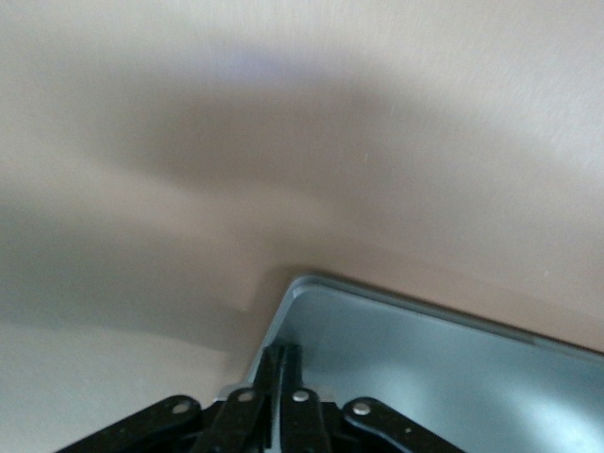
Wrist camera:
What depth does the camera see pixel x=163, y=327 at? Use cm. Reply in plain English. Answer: Measured from the camera, pixel x=163, y=327 is 16.0 centimeters away.
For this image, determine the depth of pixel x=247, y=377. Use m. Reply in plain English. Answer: The distance from the camera to pixel x=247, y=377 is 0.178 meters.
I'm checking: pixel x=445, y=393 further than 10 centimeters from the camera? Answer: Yep
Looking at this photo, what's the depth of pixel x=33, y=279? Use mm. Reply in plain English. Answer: The z-distance from the camera to pixel x=33, y=279 is 142 millimeters.
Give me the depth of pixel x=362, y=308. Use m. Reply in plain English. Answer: The camera is separated from pixel x=362, y=308 by 0.160 meters.
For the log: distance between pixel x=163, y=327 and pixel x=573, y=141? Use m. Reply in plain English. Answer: The actual distance between pixel x=163, y=327 and pixel x=573, y=141 is close to 0.183 meters.
